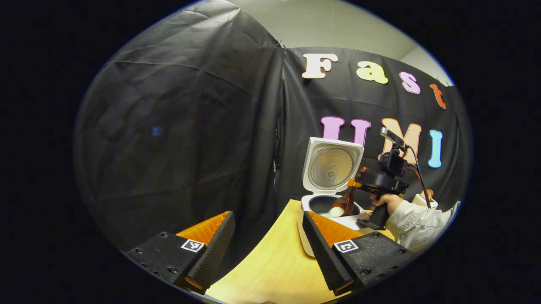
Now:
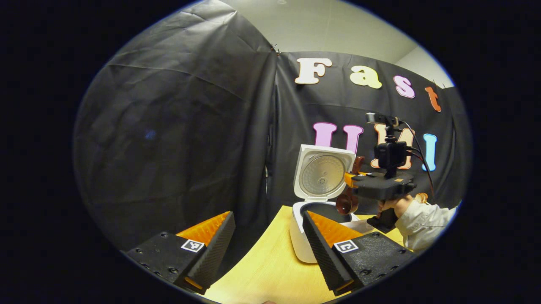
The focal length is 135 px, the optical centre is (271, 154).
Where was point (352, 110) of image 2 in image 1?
[359, 105]
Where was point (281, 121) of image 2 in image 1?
[289, 115]
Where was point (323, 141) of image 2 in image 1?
[331, 135]
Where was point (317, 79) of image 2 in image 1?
[323, 74]
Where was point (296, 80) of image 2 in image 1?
[302, 75]
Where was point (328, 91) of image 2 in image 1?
[335, 85]
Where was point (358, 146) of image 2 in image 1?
[366, 139]
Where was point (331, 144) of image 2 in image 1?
[339, 137]
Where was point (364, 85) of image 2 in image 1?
[371, 80]
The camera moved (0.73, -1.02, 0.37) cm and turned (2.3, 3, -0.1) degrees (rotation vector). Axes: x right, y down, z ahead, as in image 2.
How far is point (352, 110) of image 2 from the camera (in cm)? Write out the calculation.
Match in image 1: (359, 105)
Lens distortion: too large to triangulate
Depth by eye ≈ 70.7 cm
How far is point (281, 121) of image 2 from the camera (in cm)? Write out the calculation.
Match in image 1: (289, 115)
Lens distortion: too large to triangulate
Depth by eye ≈ 81.7 cm
